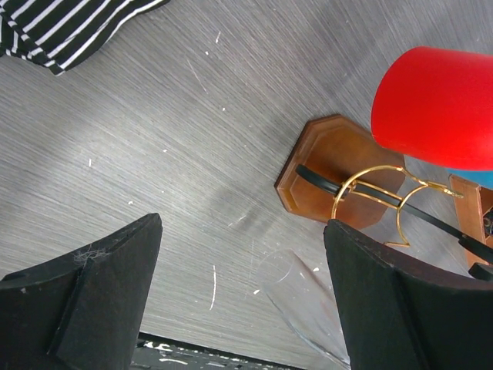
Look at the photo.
How much does the wrist need to advance for the fingertips to be even with the striped cloth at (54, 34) in mm?
Answer:
about 127 millimetres
Would you say the striped cloth is left or right of the gripper?
Answer:
left
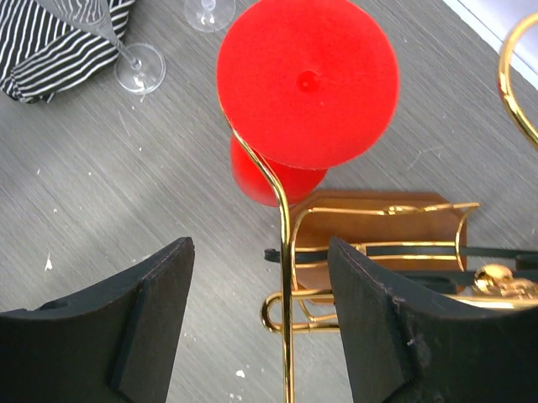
How much does the wrist need to advance for the fingertips to be even with the striped cloth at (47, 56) in mm?
Answer:
about 322 millimetres
Would you say the striped cloth is left or right of the gripper?
Answer:
left
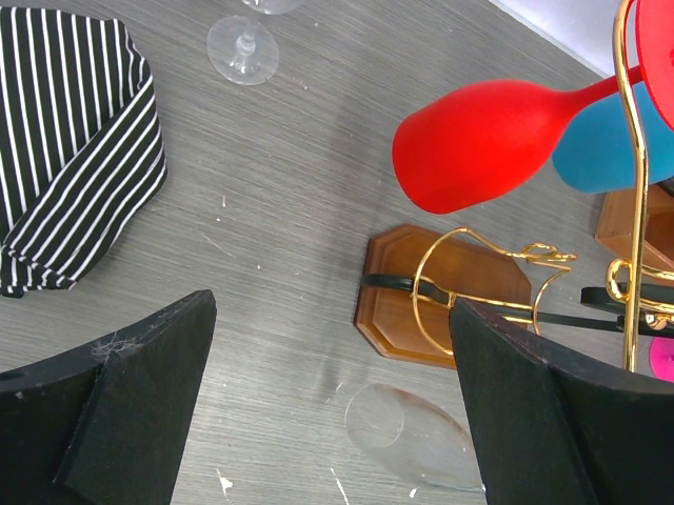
How much does the wrist need to advance for the fingertips to be even with the striped cloth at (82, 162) in mm?
Answer:
about 165 millimetres
Would you say the striped cloth is left or right of the gripper?
Answer:
left
